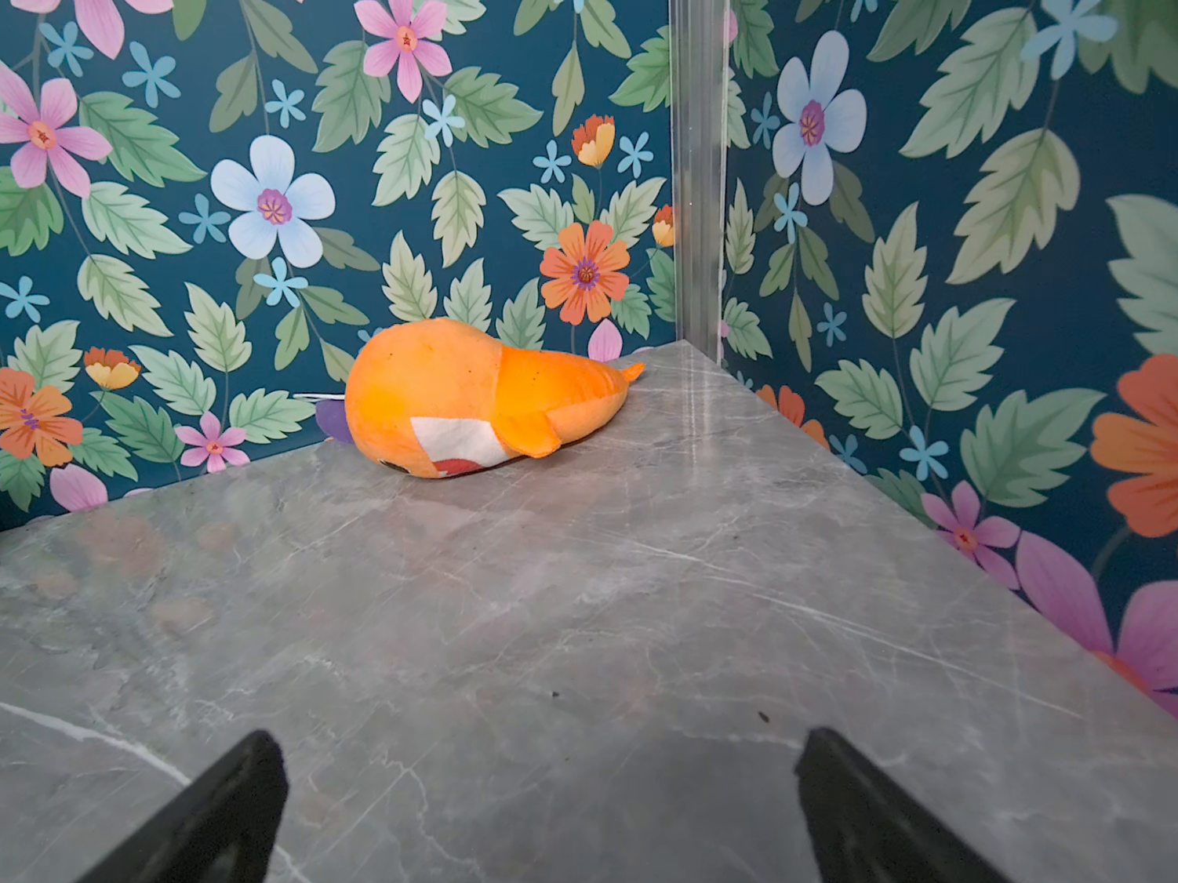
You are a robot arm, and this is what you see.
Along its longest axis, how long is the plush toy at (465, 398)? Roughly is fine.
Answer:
0.16 m
